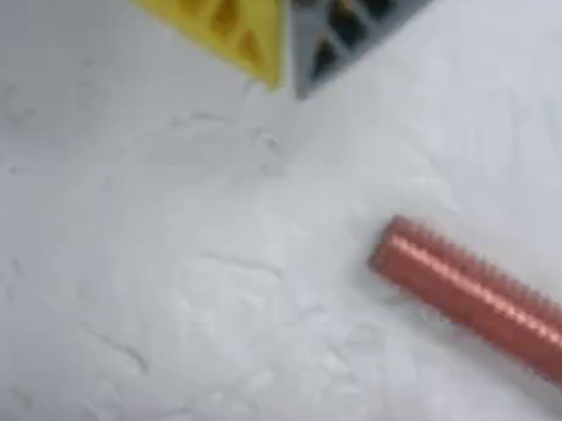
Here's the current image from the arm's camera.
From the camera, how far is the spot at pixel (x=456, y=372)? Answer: 0.147 m.
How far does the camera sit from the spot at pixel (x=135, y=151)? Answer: 0.154 m.
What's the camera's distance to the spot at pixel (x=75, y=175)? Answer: 0.153 m.
